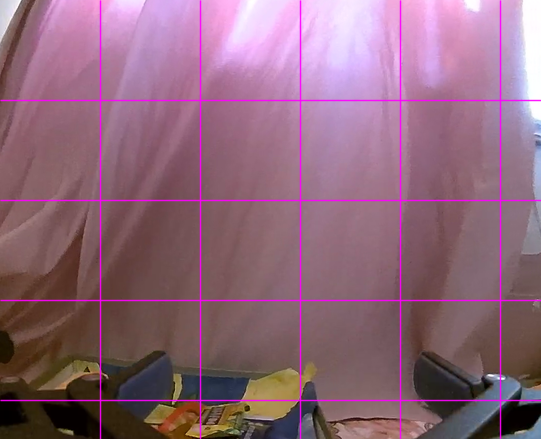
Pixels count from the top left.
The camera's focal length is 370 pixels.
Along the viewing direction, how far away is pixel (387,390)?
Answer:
Roughly 0.573 meters
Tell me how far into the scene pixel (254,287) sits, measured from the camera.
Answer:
Roughly 0.548 meters
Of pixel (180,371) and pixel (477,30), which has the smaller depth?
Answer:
Pixel (180,371)
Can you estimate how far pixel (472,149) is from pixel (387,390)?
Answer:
Roughly 0.445 meters
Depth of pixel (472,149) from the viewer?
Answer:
Roughly 0.586 meters
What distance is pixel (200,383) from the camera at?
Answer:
Roughly 0.486 meters
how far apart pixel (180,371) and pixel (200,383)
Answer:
Roughly 0.037 meters
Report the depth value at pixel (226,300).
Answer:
Roughly 0.549 meters
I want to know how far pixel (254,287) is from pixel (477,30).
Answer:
Roughly 0.637 meters
